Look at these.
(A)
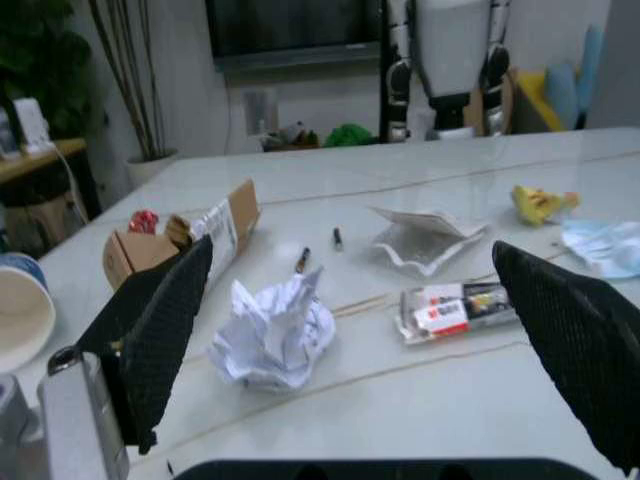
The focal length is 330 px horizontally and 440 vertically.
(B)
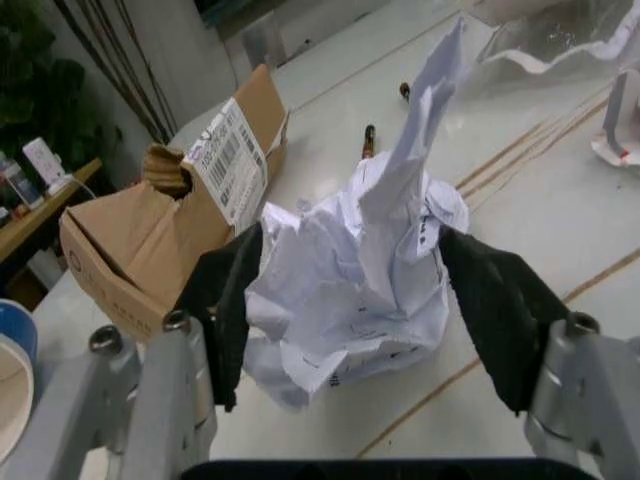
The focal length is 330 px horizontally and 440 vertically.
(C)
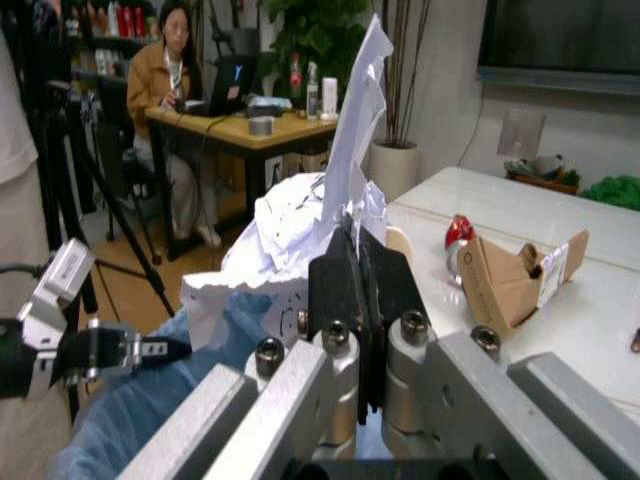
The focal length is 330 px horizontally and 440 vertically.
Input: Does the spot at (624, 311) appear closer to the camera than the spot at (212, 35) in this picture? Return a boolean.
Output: True
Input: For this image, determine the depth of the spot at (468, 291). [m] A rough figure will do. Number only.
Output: 0.42
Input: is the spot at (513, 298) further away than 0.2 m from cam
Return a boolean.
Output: True
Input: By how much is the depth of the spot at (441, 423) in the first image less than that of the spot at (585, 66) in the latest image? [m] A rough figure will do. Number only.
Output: 1.65
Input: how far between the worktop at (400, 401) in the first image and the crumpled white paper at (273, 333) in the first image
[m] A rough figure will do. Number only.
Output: 0.11
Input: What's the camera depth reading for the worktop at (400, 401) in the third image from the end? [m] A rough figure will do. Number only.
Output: 0.27
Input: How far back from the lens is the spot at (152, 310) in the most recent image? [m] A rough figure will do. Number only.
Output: 1.76
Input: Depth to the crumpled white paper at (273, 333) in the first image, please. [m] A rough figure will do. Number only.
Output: 0.27
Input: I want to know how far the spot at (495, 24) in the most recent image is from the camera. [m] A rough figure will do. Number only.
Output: 2.14
